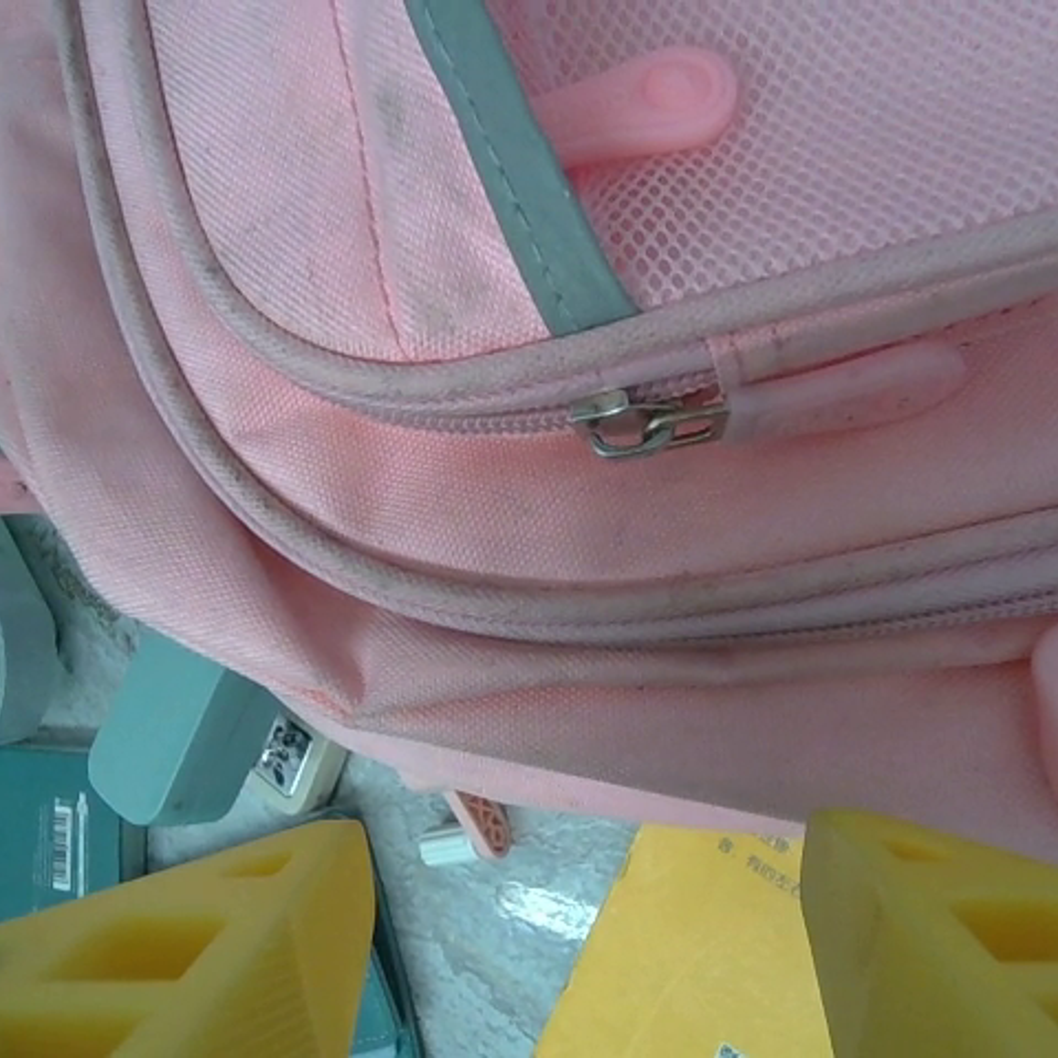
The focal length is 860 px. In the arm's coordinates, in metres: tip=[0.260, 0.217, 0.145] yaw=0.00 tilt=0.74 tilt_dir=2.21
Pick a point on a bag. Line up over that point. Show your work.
Bag: at (750, 530)
Where the gripper would land: (675, 813)
Offset right in the image ~ 0.014 m
Offset up in the image ~ 0.036 m
Image right, in the arm's axes = (cos(yaw), sin(yaw)) = (cos(0.00), sin(0.00)) = (1.000, 0.000)
Image up, in the arm's axes = (-sin(yaw), cos(yaw)) = (0.000, 1.000)
Move = offset right * image right + offset up * image up = 0.014 * (1.000, 0.000) + 0.036 * (0.000, 1.000) = (0.014, 0.036) m
Target = tip + move = (0.260, 0.217) + (0.014, 0.036) = (0.274, 0.253) m
Distance to move = sqrt(0.014**2 + 0.036**2) = 0.039 m
Already lined up (within 0.02 m)? 0.039 >= 0.02, so no
